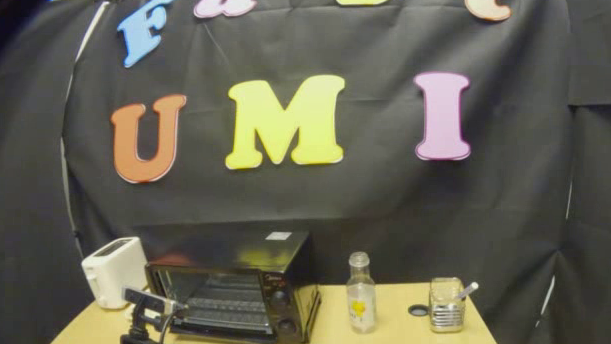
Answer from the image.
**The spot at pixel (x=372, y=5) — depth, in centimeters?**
88.3 cm

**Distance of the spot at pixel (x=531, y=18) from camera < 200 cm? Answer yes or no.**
Yes

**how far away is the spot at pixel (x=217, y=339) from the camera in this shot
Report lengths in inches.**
23.9 in

